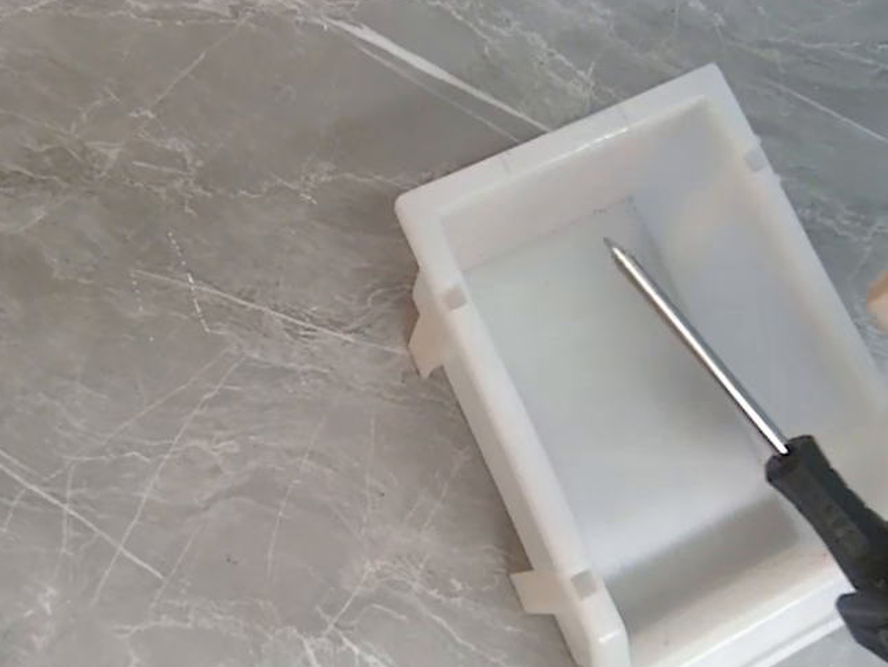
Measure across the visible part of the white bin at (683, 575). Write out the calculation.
Physical size ≈ 18.2 cm
Edge pixels: (520, 145), (788, 654)
Apparent size = √((788 - 520)² + (654 - 145)²) = 575 px
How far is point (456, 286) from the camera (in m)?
0.292
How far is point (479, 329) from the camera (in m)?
0.293
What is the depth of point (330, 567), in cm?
33.5
